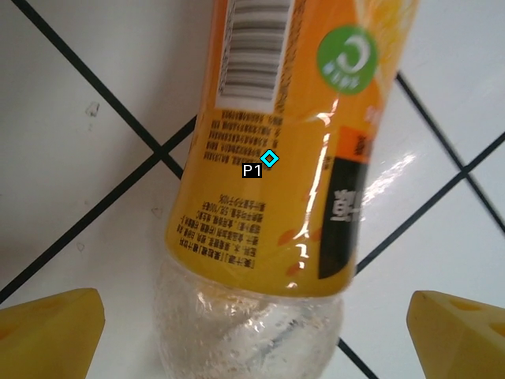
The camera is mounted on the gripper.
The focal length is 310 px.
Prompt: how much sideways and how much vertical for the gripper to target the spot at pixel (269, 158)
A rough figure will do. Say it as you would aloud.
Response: Right by three millimetres; up by forty-six millimetres.

